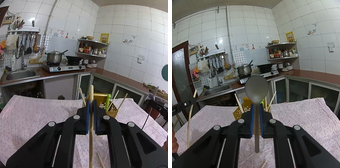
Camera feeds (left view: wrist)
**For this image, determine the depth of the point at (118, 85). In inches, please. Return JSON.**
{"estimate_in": 46.9}

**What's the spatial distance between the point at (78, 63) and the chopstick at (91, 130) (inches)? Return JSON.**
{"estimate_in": 55.6}

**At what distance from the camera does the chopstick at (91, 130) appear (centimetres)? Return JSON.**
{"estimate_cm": 10.4}

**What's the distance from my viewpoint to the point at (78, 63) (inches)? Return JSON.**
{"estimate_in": 56.7}

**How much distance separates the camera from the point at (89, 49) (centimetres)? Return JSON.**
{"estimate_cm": 171.4}

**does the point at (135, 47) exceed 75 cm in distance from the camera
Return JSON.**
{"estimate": true}

